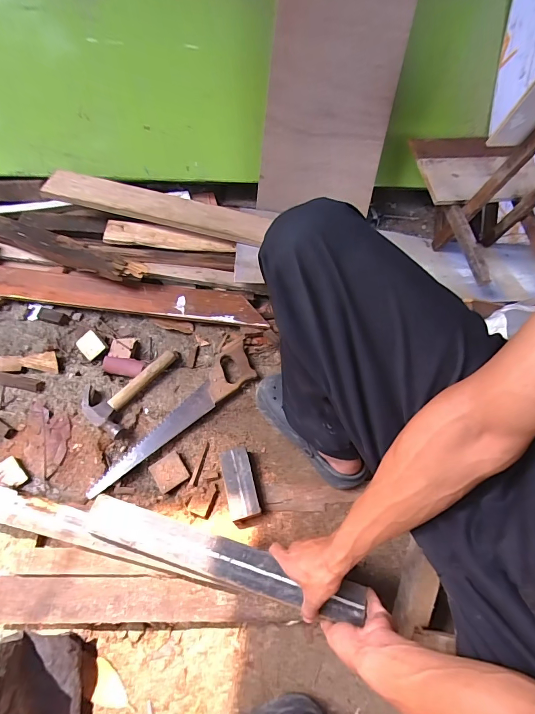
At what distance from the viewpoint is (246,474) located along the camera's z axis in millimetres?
694

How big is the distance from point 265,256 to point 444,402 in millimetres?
234

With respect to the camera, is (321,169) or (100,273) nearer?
(100,273)

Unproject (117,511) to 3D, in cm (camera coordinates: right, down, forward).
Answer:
(-22.9, 23.5, 56.2)

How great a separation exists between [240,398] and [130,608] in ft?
1.35

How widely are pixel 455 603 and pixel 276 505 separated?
0.38 m

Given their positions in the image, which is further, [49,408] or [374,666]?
[49,408]

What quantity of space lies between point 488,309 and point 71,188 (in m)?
1.05

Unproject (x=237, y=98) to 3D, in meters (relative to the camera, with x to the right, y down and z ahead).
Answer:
(-0.082, -0.701, 1.000)

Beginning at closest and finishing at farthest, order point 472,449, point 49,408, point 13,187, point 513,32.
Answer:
1. point 472,449
2. point 49,408
3. point 13,187
4. point 513,32

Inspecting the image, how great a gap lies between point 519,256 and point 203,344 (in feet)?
3.27

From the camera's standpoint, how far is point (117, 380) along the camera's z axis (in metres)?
0.81

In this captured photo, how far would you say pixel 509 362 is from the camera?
0.946 ft

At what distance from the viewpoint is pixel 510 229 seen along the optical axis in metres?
1.16

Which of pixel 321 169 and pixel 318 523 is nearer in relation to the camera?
pixel 318 523

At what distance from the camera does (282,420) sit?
2.372 feet

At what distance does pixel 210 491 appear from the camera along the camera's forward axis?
0.70 metres

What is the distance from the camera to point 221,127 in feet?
3.68

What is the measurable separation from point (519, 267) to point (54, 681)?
1.37 m

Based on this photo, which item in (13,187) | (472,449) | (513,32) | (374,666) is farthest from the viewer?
(513,32)

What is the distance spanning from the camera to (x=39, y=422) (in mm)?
742

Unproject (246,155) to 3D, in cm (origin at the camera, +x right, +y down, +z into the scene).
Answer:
(-7.4, -69.6, 127.2)

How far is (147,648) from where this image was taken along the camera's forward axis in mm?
587
